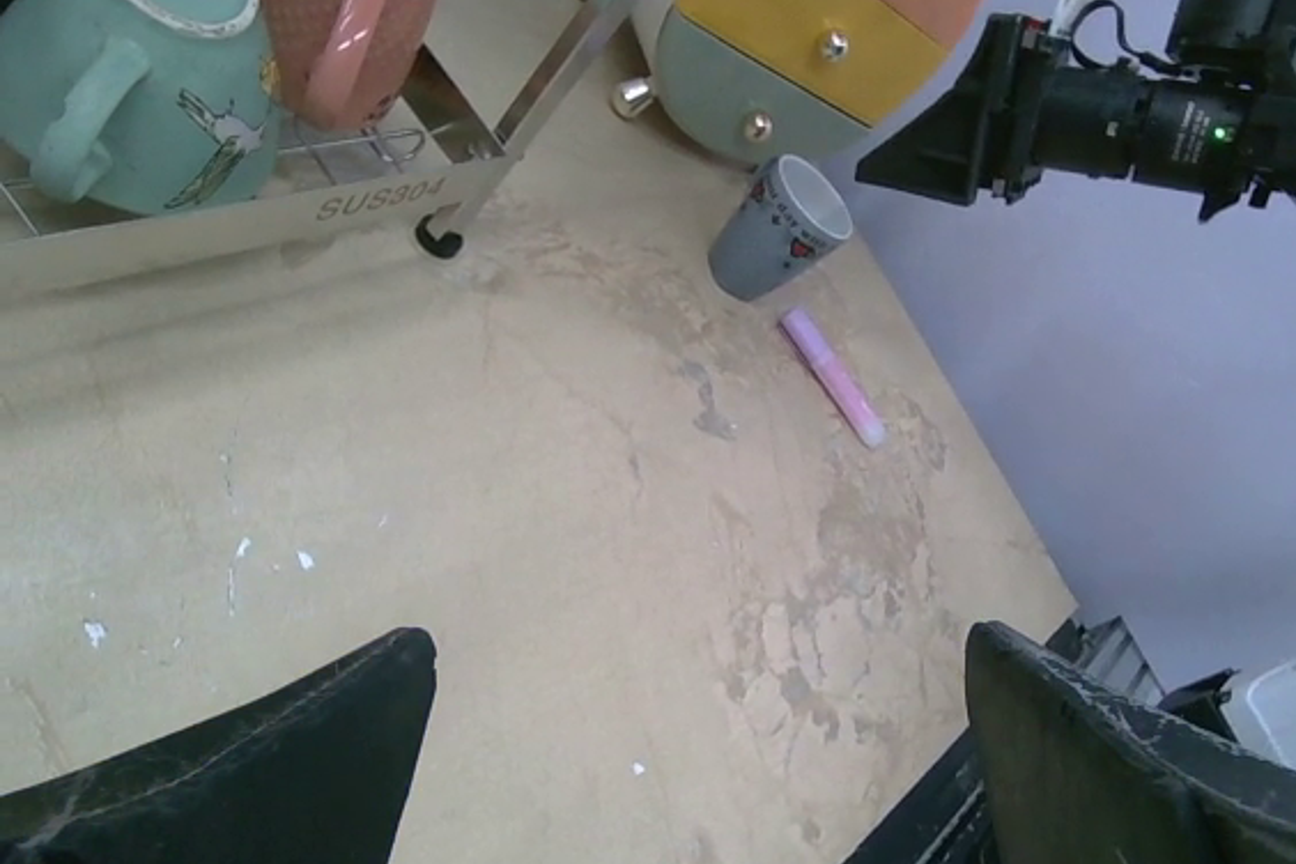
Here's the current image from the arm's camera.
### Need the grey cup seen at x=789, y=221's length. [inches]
It measures roughly 4.0 inches.

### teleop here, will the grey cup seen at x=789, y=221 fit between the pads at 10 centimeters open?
yes

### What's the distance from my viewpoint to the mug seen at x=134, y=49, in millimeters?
267 millimeters, roughly.

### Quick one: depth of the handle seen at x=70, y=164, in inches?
The handle seen at x=70, y=164 sits about 10.2 inches away.

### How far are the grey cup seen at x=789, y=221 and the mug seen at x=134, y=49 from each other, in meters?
About 0.376 meters.

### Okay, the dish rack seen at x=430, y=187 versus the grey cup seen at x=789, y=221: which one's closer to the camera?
The dish rack is closest.

